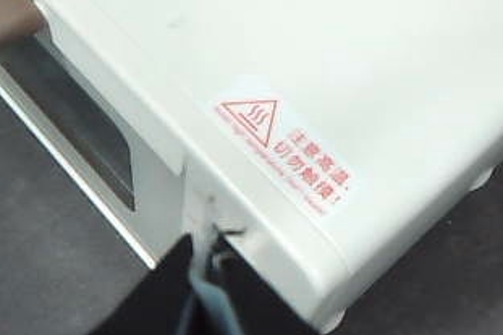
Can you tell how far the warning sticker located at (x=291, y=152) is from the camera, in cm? 23.0 centimetres
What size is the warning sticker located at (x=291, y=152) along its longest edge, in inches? 2.1 inches
